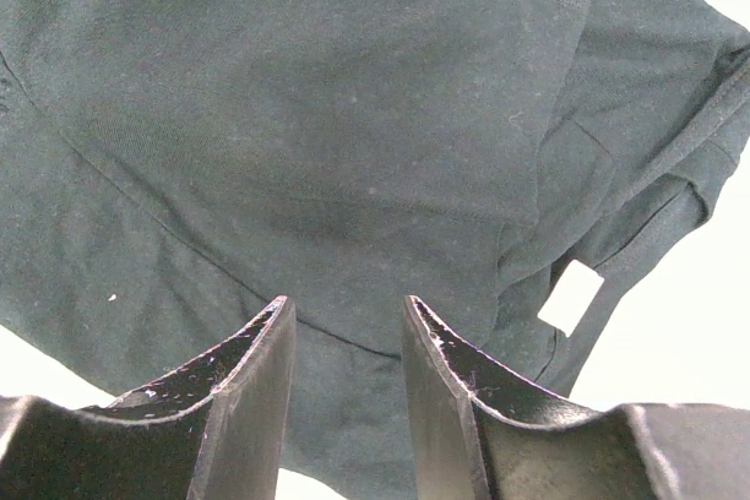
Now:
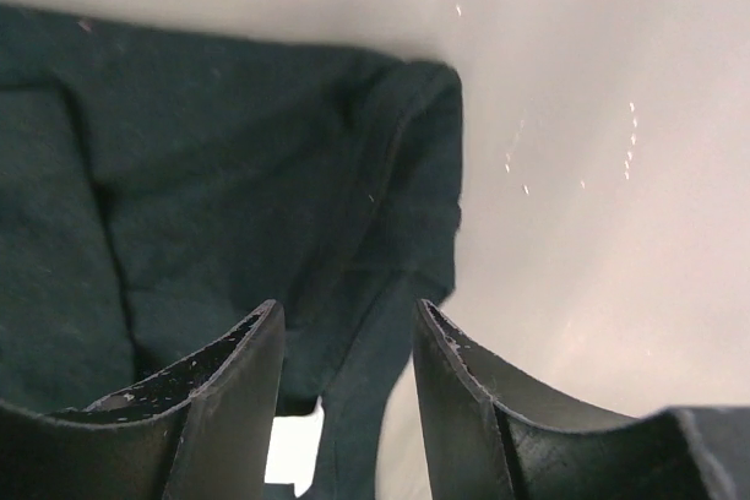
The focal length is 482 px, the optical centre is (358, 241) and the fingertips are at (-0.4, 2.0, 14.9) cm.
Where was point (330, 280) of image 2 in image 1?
[643, 177]
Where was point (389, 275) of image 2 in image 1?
[685, 183]
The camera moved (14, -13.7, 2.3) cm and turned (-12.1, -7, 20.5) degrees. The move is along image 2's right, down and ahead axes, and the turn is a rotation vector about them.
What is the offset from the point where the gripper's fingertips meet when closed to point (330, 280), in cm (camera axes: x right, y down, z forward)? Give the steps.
In image 1: (643, 177)
Lens distortion: small
With the camera's turn undone = (643, 177) rotated by (12.1, 7, -20.5) degrees = (687, -67)
Disparity in x = 687 - 330 = 357 px
Pixels from centre = 687 - 358 = 329 px
Depth = (focal length × move right - pixels from centre × move ahead) / disparity = (482 × 14 - 329 × 2.3) / 357 = (6748 - 756.7) / 357 = 5991.3 / 357 = 16.8 cm
Right of the camera = (x - centre x) × depth / focal length = (330 - 358) × 16.8 / 482 = -1.0 cm
Down from the camera = (y - centre y) × depth / focal length = (280 - 241) × 16.8 / 482 = 1.4 cm
From the fingertips = (right, down, depth) - fingertips = (-1.0, 1.4, 16.8) - (-0.4, 2.0, 14.9) = (-0.6, -0.6, 1.9) cm
Between the fingers? no
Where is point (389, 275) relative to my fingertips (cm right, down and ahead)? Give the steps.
In image 1: (685, 183)
Lens distortion: small
With the camera's turn undone = (685, 183) rotated by (12.1, 7, -20.5) degrees = (740, -81)
Disparity in y = -81 - 275 = -356 px
Pixels from centre = -81 - 241 = -322 px
Depth = (focal length × move down - pixels from centre × move ahead) / disparity = (482 × (-13.7) - (-322) × 2.3) / (-356) = (-6603.4 - (-740.6)) / (-356) = -5862.8 / (-356) = 16.5 cm
Right of the camera = (x - centre x) × depth / focal length = (389 - 358) × 16.5 / 482 = 1.1 cm
Down from the camera = (y - centre y) × depth / focal length = (275 - 241) × 16.5 / 482 = 1.2 cm
From the fingertips = (right, down, depth) - fingertips = (1.1, 1.2, 16.5) - (-0.4, 2.0, 14.9) = (1.5, -0.8, 1.6) cm
Between the fingers? no
